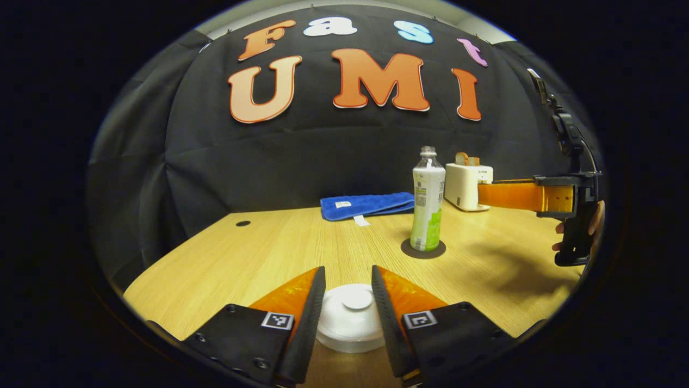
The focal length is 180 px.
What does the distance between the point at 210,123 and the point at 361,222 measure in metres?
0.713

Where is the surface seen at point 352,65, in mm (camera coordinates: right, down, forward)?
(28, -529, 466)

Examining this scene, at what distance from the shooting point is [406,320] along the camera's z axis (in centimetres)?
5.9

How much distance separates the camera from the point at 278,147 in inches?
22.69

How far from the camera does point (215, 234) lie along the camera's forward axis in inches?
16.98

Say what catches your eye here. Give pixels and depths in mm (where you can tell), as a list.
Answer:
- coaster (424, 254): 299 mm
- teacup lid (350, 318)

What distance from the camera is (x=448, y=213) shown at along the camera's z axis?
48.9cm

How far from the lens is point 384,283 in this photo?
11.0 cm

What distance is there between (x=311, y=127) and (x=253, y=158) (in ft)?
0.830

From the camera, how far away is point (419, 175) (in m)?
0.274

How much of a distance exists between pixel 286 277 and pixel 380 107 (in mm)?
620

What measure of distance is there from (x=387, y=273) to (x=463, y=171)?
50.4cm

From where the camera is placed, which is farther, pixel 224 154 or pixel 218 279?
pixel 224 154

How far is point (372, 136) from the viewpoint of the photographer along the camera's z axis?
0.570m

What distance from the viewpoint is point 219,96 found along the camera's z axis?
0.448 m

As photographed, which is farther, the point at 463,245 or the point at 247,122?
the point at 247,122

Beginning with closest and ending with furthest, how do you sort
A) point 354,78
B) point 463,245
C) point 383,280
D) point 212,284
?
1. point 383,280
2. point 212,284
3. point 463,245
4. point 354,78

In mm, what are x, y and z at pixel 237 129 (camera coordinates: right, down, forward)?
(-399, -274, 522)
